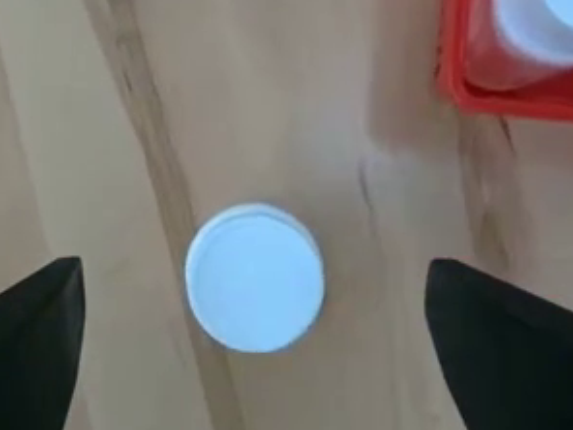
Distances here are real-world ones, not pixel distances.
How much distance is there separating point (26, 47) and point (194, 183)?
0.083m

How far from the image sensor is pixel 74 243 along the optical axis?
0.229m

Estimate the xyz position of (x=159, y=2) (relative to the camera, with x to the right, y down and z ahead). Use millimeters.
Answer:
(-48, -80, 228)

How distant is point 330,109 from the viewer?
235mm

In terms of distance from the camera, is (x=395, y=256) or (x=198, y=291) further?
(x=395, y=256)

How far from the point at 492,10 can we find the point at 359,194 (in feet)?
0.259

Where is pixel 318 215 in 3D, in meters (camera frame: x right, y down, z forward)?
(0.011, 0.000, 0.236)

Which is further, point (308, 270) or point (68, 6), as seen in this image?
point (68, 6)

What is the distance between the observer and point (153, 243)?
0.231 metres

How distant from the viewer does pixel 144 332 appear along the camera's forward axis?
232 mm

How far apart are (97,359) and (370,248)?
0.109 m

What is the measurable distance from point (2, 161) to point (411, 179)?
0.503 ft

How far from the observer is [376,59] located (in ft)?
0.774

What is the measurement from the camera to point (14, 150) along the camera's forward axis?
8.88 inches

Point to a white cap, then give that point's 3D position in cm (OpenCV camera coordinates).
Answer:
(252, 281), at (-0.9, 1.7, 16.4)

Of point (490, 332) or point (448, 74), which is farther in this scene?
point (448, 74)

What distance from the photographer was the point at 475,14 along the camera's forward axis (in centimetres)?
19.9

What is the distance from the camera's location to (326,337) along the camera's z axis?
238 millimetres
